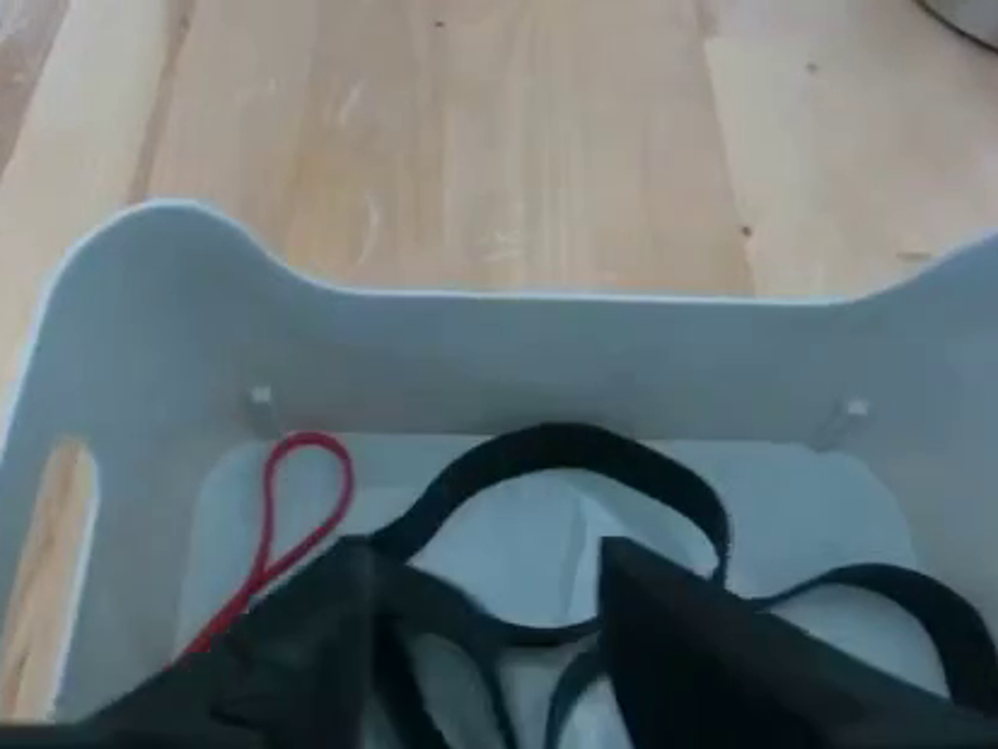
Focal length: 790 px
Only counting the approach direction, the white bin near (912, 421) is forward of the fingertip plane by 2.5 inches.
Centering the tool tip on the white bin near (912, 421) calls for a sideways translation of 3.9 inches to the right.
